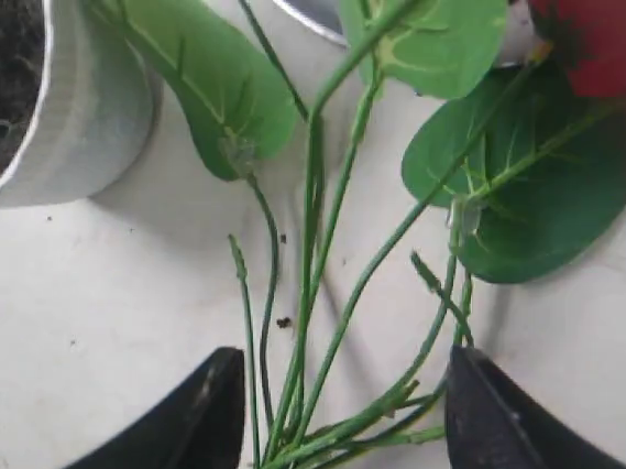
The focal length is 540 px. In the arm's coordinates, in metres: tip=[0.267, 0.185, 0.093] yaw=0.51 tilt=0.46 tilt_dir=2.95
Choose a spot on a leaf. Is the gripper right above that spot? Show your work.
Leaf: at (539, 187)
Going straight down, the gripper lands at: (435, 306)
Offset right in the picture: about 0.038 m
Offset up in the picture: about 0.047 m
Picture right, in the arm's axes = (cos(yaw), sin(yaw)) = (cos(0.51), sin(0.51)) = (0.873, 0.488)
Picture up, in the arm's axes = (-sin(yaw), cos(yaw)) = (-0.488, 0.873)
Move = offset right * picture right + offset up * picture up = 0.038 * (0.873, 0.488) + 0.047 * (-0.488, 0.873) = (0.010, 0.060) m
New position = tip + move = (0.267, 0.185) + (0.010, 0.060) = (0.277, 0.245) m
Distance to move = sqrt(0.010^2 + 0.060^2) = 0.061 m
Lined up (within 0.02 m)? 0.061 >= 0.02, so no
